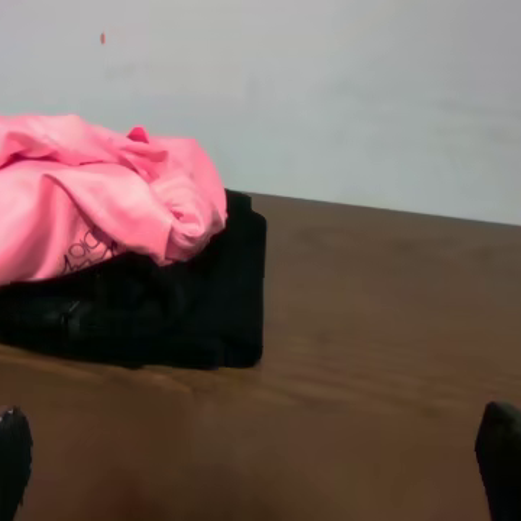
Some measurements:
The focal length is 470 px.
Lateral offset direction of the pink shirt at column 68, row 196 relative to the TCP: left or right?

Left.

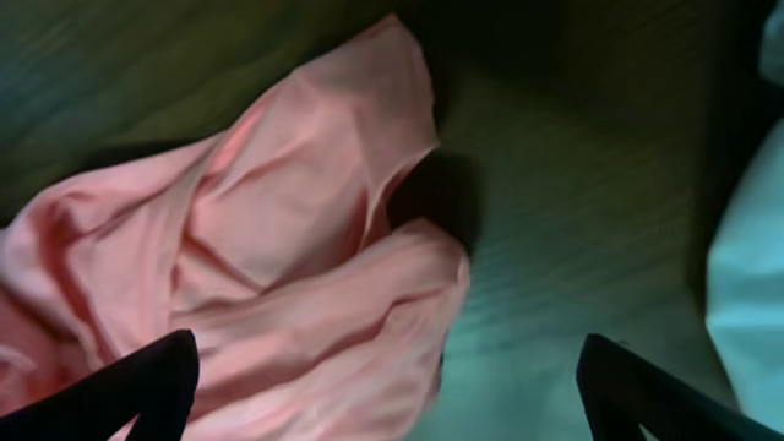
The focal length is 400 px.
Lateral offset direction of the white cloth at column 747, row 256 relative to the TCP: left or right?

Right.

